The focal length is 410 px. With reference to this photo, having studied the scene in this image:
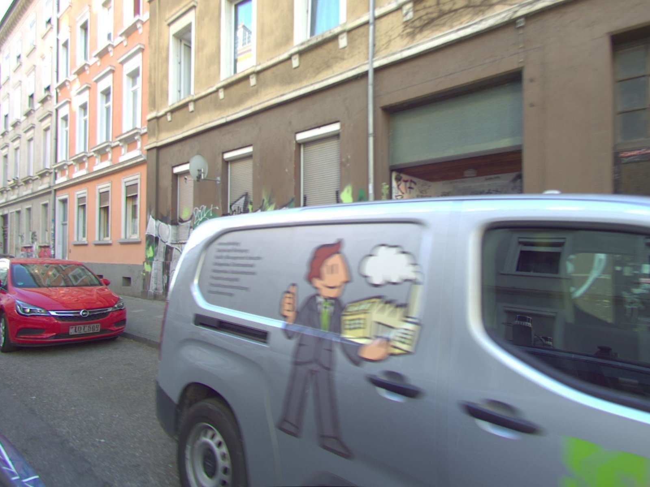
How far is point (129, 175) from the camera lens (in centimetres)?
1293

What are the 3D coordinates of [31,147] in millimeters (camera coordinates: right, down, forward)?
(-15463, -4926, 21068)

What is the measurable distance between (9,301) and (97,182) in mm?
9625

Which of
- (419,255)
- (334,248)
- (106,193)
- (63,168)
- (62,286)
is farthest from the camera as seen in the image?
(63,168)

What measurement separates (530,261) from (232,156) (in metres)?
8.79

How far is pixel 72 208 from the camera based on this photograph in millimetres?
16293

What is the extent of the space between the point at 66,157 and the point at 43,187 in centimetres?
224

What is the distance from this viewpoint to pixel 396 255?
1.71m

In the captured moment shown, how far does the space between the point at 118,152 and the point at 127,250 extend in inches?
129

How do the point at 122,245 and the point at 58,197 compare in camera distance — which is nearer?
the point at 122,245

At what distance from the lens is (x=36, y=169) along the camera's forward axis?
19.8m

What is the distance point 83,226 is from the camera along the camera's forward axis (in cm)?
1628

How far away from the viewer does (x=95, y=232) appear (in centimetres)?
1464

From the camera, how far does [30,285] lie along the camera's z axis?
266 inches

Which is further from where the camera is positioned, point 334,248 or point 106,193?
point 106,193

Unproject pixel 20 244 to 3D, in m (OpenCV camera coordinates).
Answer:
(-16.19, 0.05, 21.34)

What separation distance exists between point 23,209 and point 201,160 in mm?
17394

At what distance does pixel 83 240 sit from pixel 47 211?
5.03 meters

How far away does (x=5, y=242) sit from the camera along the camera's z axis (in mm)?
24404

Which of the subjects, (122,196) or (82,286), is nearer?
(82,286)

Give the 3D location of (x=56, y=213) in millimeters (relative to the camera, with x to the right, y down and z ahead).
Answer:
(-11808, -1300, 17625)

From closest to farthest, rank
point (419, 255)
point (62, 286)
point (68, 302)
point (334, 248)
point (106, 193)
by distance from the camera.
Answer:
1. point (419, 255)
2. point (334, 248)
3. point (68, 302)
4. point (62, 286)
5. point (106, 193)

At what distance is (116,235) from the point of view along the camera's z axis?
13506 mm
